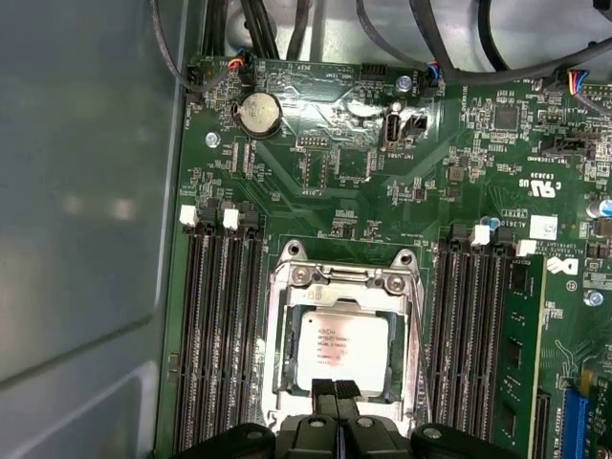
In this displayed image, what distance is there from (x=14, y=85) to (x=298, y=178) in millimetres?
120

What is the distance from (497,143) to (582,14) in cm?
9.0

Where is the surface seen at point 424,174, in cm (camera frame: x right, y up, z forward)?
(6.0, 3.0, 18.9)

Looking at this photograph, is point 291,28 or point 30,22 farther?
point 291,28

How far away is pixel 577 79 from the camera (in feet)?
0.547

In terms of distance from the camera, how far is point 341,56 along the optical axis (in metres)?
0.205

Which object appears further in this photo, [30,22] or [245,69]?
[245,69]

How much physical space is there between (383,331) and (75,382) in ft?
0.419

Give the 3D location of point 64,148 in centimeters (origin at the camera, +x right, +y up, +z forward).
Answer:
(-7.2, 2.6, 11.3)

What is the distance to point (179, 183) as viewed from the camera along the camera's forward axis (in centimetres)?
19.5

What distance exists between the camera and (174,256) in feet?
0.629

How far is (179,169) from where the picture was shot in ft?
0.646

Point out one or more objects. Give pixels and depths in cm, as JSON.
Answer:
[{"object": "silver cpu cover", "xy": [344, 290], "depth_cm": 18.3}, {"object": "grey case wall", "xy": [87, 191], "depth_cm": 12.6}]

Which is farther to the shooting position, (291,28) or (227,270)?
(291,28)

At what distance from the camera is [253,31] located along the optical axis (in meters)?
0.203

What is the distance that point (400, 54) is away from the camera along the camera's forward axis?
0.201 meters

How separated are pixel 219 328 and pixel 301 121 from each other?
112mm

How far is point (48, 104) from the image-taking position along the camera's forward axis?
0.105 metres
